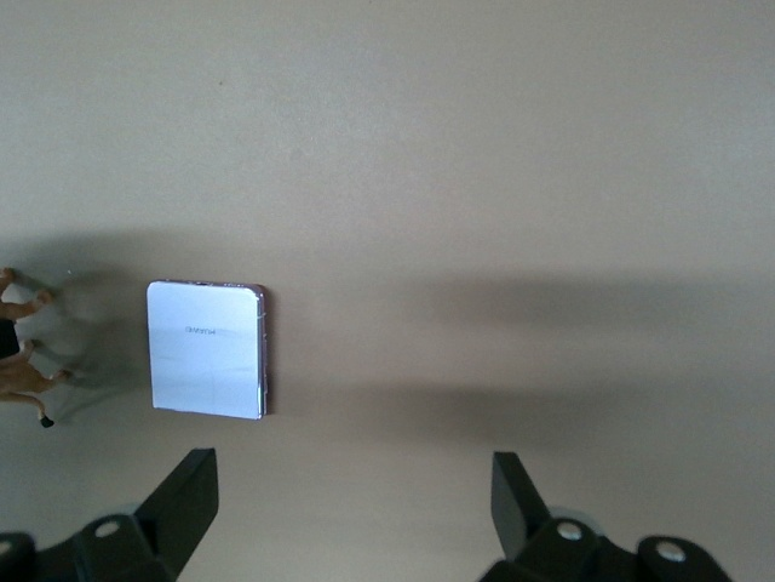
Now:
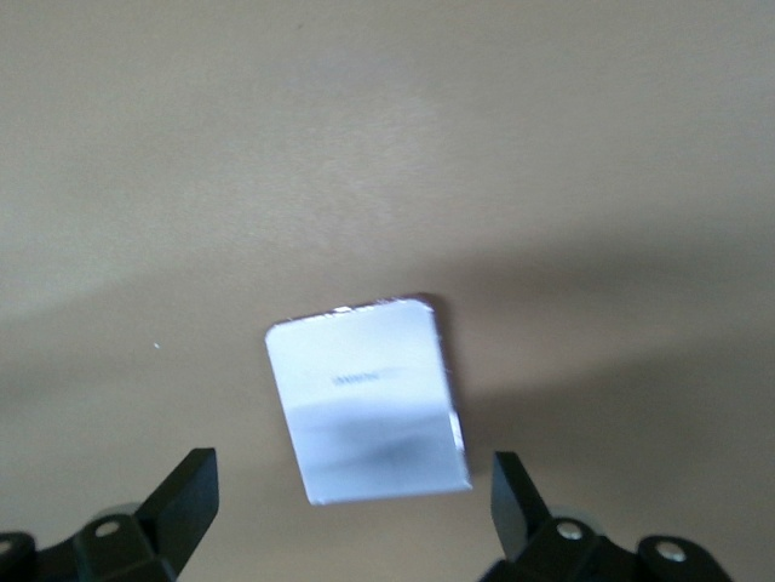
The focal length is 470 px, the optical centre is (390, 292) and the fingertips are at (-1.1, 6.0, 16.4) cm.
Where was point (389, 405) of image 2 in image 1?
[219, 353]
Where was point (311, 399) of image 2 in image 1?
[168, 337]
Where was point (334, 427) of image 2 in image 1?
[179, 359]
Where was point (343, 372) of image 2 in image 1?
[193, 325]
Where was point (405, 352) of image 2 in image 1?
[236, 321]
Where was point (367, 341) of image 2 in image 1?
[213, 308]
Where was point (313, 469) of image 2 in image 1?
[159, 384]
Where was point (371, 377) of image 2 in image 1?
[210, 332]
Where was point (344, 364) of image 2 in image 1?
[195, 319]
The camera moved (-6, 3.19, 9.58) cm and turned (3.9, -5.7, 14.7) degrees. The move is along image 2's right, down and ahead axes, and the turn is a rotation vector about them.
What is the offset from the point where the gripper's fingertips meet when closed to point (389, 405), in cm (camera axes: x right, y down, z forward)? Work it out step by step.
Same point in image 1: (219, 353)
Lens distortion: small
Corrected for the turn = (219, 353) rotated by (-3.9, 5.7, -14.7) degrees = (292, 418)
Parallax in x = 292 - 389 = -97 px
Pixels from centre = 292 - 390 = -98 px
Depth = (focal length * move right - pixels from centre * move ahead) / parallax = (470 * (-6) - (-98) * 9.58) / (-97) = (-2820 - (-938.84)) / (-97) = -1881.16 / (-97) = 19.4 cm
Right of the camera = (x - centre x) * depth / focal length = (389 - 390) * 19.4 / 470 = 0.0 cm
Down from the camera = (y - centre y) * depth / focal length = (405 - 292) * 19.4 / 470 = 4.7 cm
Offset = (right, down, depth) - fingertips = (0.0, 4.7, 19.4) - (-1.1, 6.0, 16.4) = (1.1, -1.3, 3.0) cm
Between the fingers? no
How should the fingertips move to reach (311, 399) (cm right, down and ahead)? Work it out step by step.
Same point in image 1: (168, 337)
Lens distortion: small
Corrected for the turn = (168, 337) rotated by (-3.9, 5.7, -14.7) degrees = (242, 415)
Parallax in x = 242 - 311 = -69 px
Pixels from centre = 242 - 390 = -148 px
Depth = (focal length * move right - pixels from centre * move ahead) / parallax = (470 * (-6) - (-148) * 9.58) / (-69) = (-2820 - (-1417.84)) / (-69) = -1402.16 / (-69) = 20.3 cm
Right of the camera = (x - centre x) * depth / focal length = (311 - 390) * 20.3 / 470 = -3.4 cm
Down from the camera = (y - centre y) * depth / focal length = (399 - 292) * 20.3 / 470 = 4.6 cm
Offset = (right, down, depth) - fingertips = (-3.4, 4.6, 20.3) - (-1.1, 6.0, 16.4) = (-2.3, -1.4, 3.9) cm
Between the fingers? no
